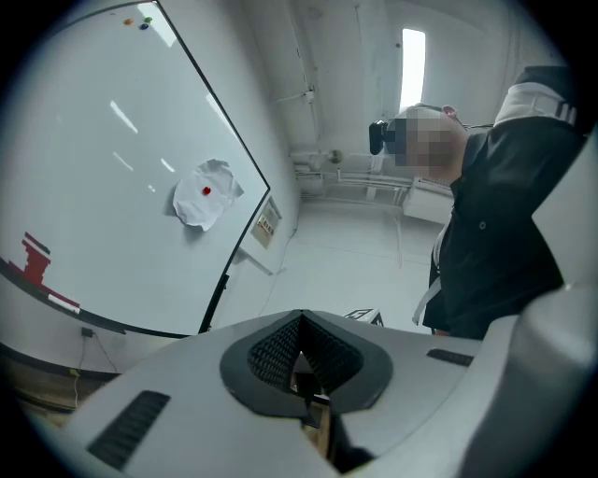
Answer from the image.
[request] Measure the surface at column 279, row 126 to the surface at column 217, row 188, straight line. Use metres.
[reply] Just about 1.73 meters.
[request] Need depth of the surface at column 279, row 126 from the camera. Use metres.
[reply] Approximately 1.62 meters.
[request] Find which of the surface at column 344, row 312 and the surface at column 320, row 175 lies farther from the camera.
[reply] I think the surface at column 320, row 175.
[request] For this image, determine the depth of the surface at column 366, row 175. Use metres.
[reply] 1.99 meters, roughly.
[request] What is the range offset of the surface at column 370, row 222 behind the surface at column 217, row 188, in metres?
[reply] 1.73 meters farther.
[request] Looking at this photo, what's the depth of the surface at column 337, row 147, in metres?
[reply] About 1.73 meters from the camera.
